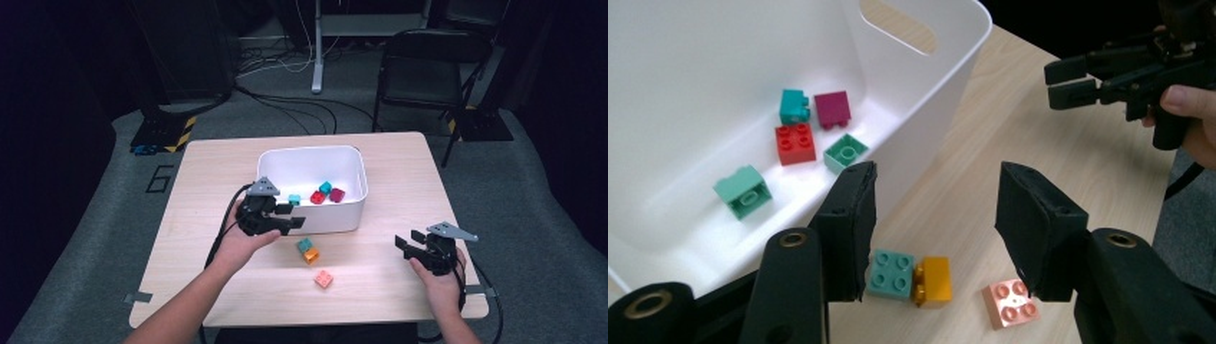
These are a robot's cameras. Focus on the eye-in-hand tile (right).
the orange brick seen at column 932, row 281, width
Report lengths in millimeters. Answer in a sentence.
The estimated width of the orange brick seen at column 932, row 281 is 25 mm.
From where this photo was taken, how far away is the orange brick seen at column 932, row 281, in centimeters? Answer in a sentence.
The camera sees the orange brick seen at column 932, row 281 at a depth of 22.2 cm.
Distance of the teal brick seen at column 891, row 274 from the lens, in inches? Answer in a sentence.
In camera coordinates, the teal brick seen at column 891, row 274 has a depth of 9.2 in.
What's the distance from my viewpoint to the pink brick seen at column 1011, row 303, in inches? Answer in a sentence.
From the viewpoint of this photo, the pink brick seen at column 1011, row 303 is 9.2 in away.
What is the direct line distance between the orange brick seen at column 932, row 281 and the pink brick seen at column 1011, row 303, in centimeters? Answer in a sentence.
The direct distance between the orange brick seen at column 932, row 281 and the pink brick seen at column 1011, row 303 works out to 6.5 cm.
